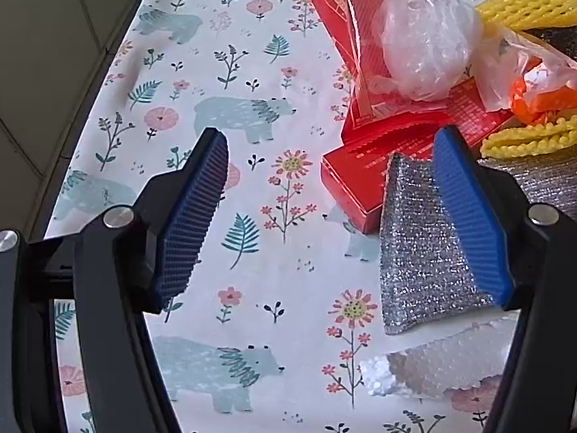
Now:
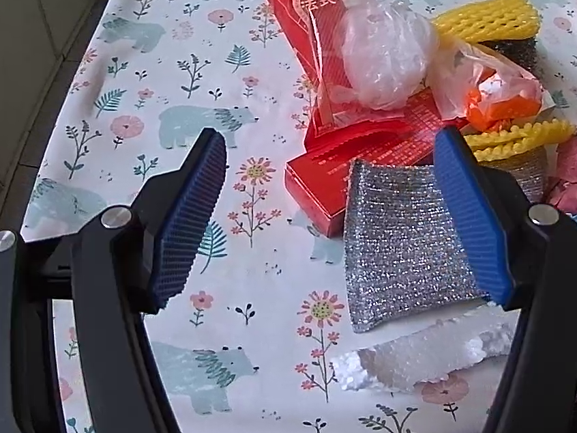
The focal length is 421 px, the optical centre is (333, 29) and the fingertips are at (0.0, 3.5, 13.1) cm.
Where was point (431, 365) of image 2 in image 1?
[464, 371]
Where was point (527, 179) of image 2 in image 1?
[572, 175]
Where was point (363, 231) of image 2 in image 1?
[400, 229]
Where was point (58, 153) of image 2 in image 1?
[89, 145]
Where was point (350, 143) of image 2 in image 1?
[389, 135]
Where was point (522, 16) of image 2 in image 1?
[568, 2]
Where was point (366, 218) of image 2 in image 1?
[404, 215]
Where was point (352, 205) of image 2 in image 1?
[389, 201]
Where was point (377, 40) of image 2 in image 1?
[418, 28]
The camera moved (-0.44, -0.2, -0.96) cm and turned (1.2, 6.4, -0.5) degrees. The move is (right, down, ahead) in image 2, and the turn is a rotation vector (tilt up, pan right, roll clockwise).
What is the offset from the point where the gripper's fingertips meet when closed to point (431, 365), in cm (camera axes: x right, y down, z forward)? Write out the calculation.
Match in image 1: (464, 371)
Lens distortion: too large to triangulate
Depth by eye: about 14.3 cm
Right of the camera: about 4.5 cm
Down from the camera: about 15.4 cm
From the fingertips = (right, down, depth) - fingertips = (4.5, 15.4, 14.3) - (0.0, 3.5, 13.1) = (4.5, 11.9, 1.2) cm
Would closing now pinch that exact spot? no
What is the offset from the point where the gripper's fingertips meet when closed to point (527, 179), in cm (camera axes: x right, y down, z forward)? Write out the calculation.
Match in image 1: (572, 175)
Lens distortion: too large to triangulate
Depth by eye: about 21.3 cm
Right of the camera: about 11.2 cm
Down from the camera: about 8.6 cm
From the fingertips = (right, down, depth) - fingertips = (11.2, 8.6, 21.3) - (0.0, 3.5, 13.1) = (11.2, 5.1, 8.2) cm
Would closing now pinch that exact spot? no
